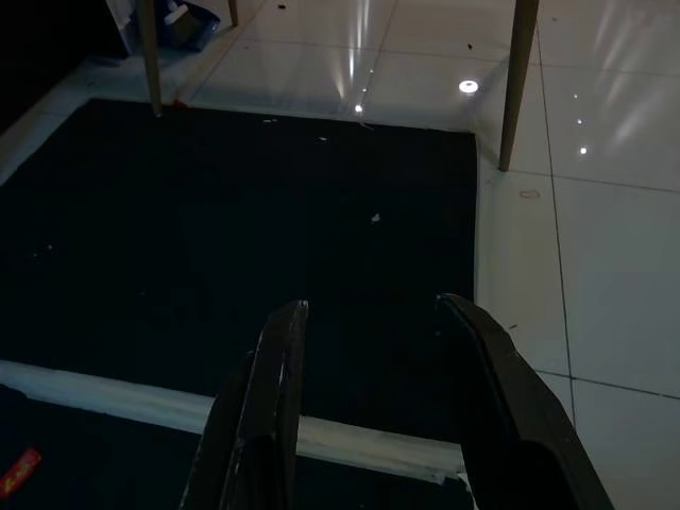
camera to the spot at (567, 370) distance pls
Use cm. It's 83.9 centimetres away.
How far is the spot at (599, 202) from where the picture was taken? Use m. Approximately 1.098 metres.
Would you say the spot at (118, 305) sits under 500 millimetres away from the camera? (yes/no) no
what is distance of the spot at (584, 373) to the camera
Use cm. Looks like 83.3 centimetres.
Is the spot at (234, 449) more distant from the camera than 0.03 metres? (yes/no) yes
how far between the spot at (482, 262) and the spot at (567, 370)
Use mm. They're about 282 millimetres apart.
